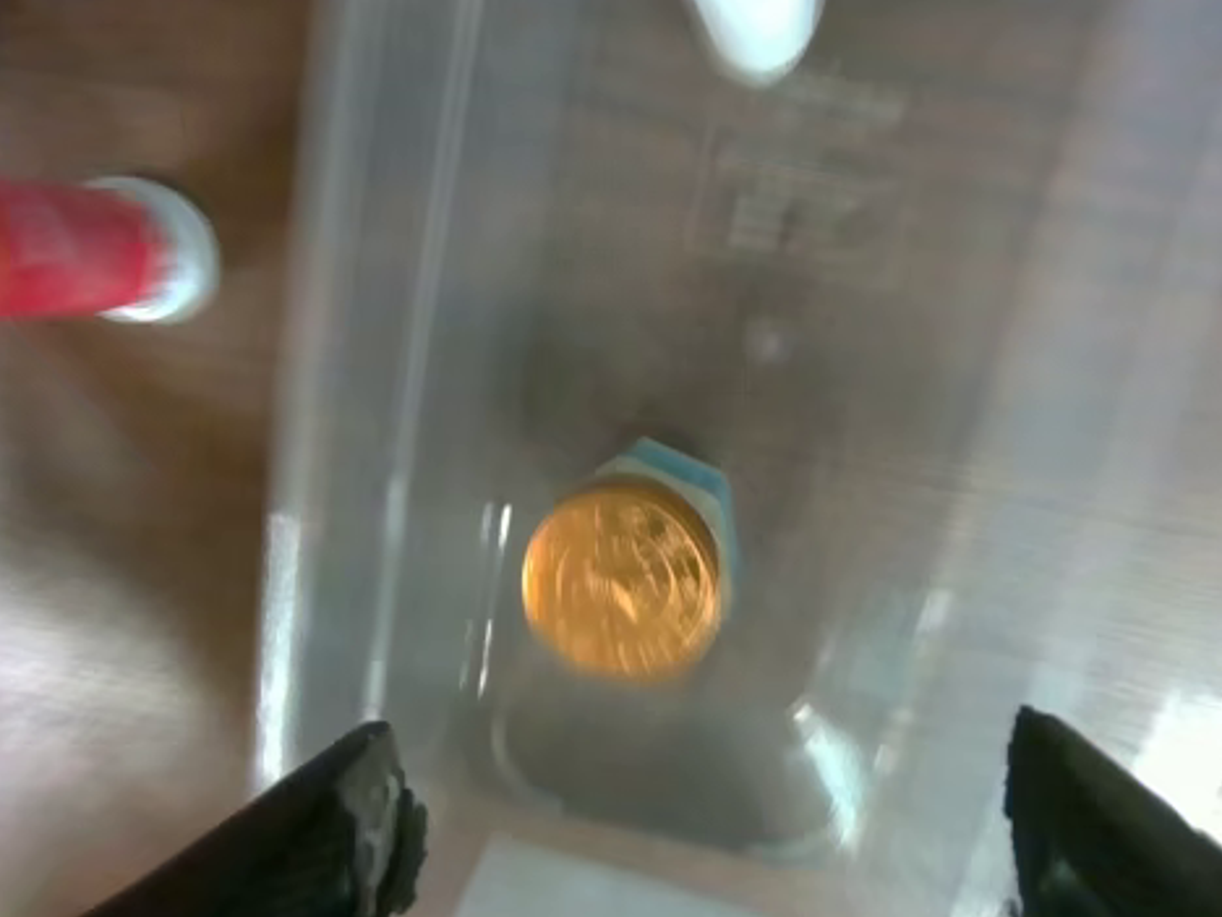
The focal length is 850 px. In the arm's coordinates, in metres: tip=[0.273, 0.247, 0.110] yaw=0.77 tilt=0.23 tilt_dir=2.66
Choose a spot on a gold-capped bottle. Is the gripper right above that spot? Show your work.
Gold-capped bottle: at (620, 581)
Going straight down, the gripper lands at: (700, 559)
Offset right in the picture ≈ -0.015 m
Offset up in the picture ≈ -0.004 m
Picture right, in the arm's axes = (cos(yaw), sin(yaw)) = (cos(0.77), sin(0.77)) = (0.718, 0.696)
Picture up, in the arm's axes = (-sin(yaw), cos(yaw)) = (-0.696, 0.718)
Move = offset right × picture right + offset up × picture up = -0.015 × (0.718, 0.696) + (-0.004) × (-0.696, 0.718) = (-0.008, -0.013) m
Goal = tip + move = (0.273, 0.247) + (-0.008, -0.013) = (0.265, 0.234) m
Distance to move = √((-0.008)² + (-0.013)²) = 0.015 m
Lined up (within 0.02 m)? 0.015 < 0.02, so yes
